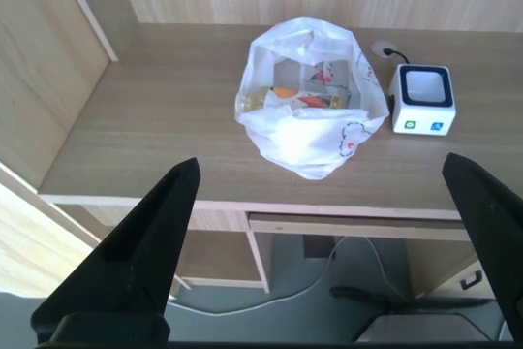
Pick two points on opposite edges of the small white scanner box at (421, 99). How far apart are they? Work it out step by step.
True span ≈ 12.2 cm
Endpoints: (420, 133), (424, 65)
Apparent span = √((424 - 420)² + (133 - 65)²) = 68 px
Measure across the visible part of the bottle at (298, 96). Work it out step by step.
True span ≈ 15.7 cm
Endpoints: (243, 99), (337, 95)
Apparent span = √((337 - 243)² + (99 - 95)²) = 94 px
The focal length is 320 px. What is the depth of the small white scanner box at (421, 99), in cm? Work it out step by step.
Distance = focal length · true span / apparent span = 320 · 12.2 / 68 = 57.4 cm
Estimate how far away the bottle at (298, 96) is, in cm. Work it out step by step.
Distance = focal length · true span / apparent span = 320 · 15.7 / 94 = 53.4 cm
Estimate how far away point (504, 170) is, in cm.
52.7
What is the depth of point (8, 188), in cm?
46.8
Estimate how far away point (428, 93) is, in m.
0.54
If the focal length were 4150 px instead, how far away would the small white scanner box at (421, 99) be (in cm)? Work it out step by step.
Distance = focal length · true span / apparent span = 4150 · 12.2 / 68 = 744.6 cm
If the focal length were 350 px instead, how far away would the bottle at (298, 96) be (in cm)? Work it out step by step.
Distance = focal length · true span / apparent span = 350 · 15.7 / 94 = 58.5 cm
